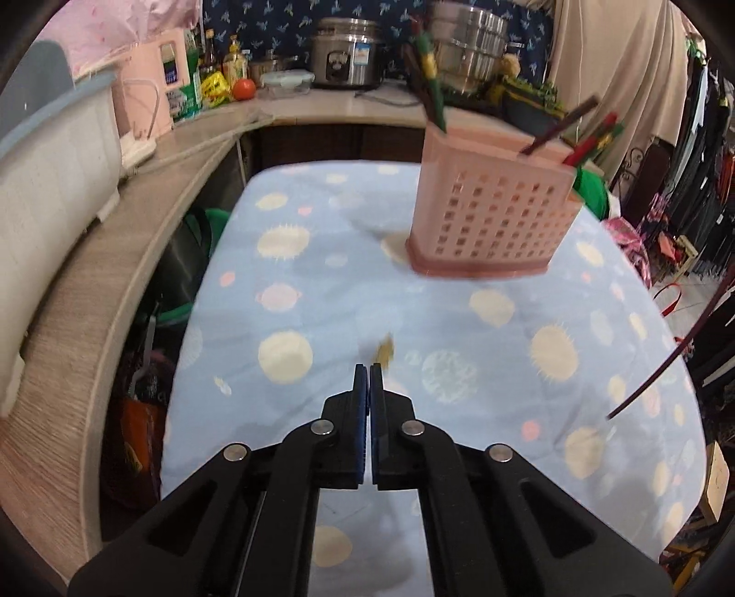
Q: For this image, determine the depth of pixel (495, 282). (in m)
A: 0.292 m
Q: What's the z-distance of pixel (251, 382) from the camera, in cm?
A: 20.7 cm
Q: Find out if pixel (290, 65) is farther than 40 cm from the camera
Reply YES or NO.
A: YES
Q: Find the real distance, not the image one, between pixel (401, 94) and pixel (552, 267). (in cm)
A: 76.8 cm
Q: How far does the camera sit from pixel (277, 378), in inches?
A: 8.3 in
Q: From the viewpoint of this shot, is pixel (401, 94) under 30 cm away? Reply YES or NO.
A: NO
